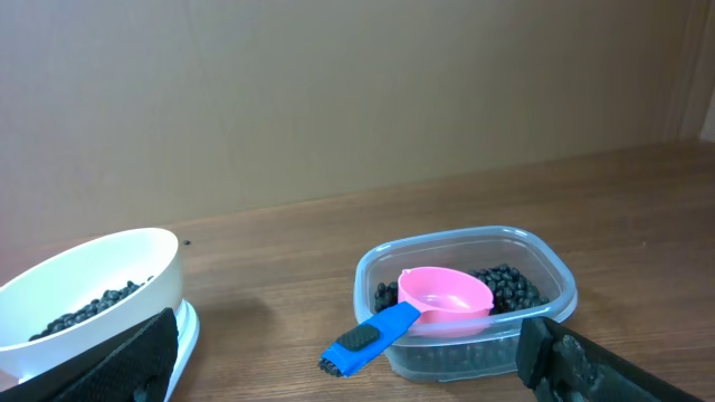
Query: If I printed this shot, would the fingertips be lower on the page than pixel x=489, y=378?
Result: No.
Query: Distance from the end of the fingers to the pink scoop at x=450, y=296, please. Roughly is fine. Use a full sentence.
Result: The pink scoop at x=450, y=296 is located 23 cm from the end effector's fingertips.
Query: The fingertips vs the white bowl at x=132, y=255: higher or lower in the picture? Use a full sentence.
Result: The fingertips are lower in the picture.
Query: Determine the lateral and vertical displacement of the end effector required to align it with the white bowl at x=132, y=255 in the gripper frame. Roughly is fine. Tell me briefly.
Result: Shift 25 cm left and 15 cm down.
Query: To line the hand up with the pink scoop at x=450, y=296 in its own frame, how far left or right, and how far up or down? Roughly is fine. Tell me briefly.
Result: You'd move 8 cm right and 13 cm down.
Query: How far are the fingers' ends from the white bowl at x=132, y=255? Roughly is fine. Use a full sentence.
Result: The gap between the jaw tips and the white bowl is about 39 cm.
